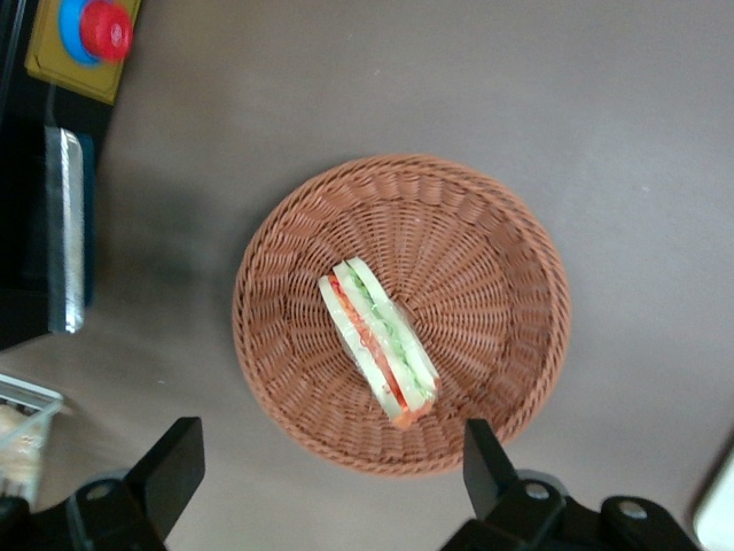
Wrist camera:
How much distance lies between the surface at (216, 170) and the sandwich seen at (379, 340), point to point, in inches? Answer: ~8.9 in
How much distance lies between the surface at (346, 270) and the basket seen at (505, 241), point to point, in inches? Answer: ~5.6 in
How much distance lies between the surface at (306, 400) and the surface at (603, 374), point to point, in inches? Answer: ~11.7 in
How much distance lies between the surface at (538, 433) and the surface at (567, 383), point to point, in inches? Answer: ~2.4 in
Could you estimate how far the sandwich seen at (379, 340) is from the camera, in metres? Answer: That's 0.356 m.
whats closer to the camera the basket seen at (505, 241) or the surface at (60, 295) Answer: The surface at (60, 295), it seems.
